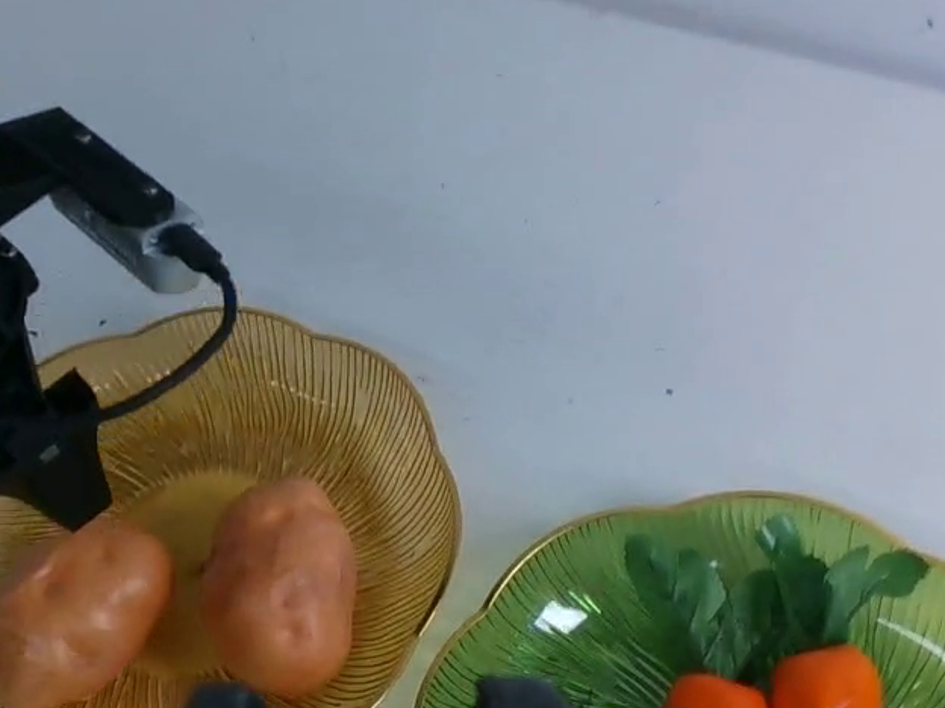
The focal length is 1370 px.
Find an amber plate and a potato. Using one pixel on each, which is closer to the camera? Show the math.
Amber plate: pixel (300, 406), depth ≈ 64.0 cm
Potato: pixel (71, 610), depth ≈ 53.4 cm
Compare the depths: 53.4 < 64.0
Closer: potato
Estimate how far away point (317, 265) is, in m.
0.710
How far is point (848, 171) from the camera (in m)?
0.702
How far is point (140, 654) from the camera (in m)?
0.580
